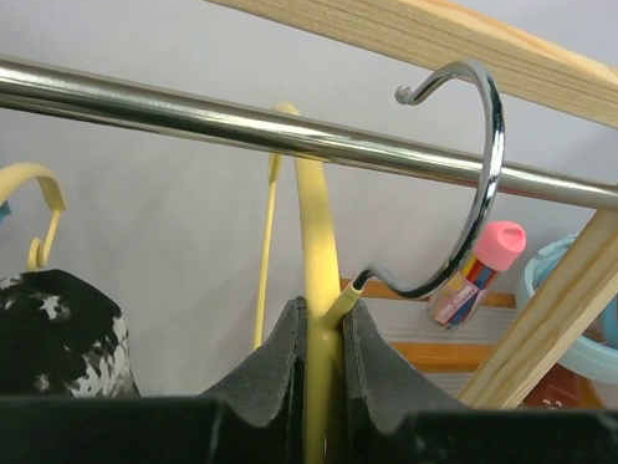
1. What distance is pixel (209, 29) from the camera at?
39.3 cm
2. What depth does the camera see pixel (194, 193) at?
48.8 cm
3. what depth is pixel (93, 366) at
26.3 cm
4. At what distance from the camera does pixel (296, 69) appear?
42.9 cm
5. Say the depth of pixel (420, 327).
51.8 cm
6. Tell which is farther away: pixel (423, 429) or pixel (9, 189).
pixel (9, 189)
